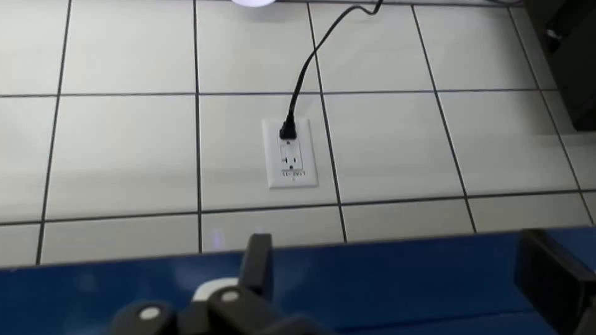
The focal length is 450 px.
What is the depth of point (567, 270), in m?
0.13
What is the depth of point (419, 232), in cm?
66.5
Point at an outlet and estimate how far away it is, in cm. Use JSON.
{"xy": [289, 152], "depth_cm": 68.9}
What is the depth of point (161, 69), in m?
0.72
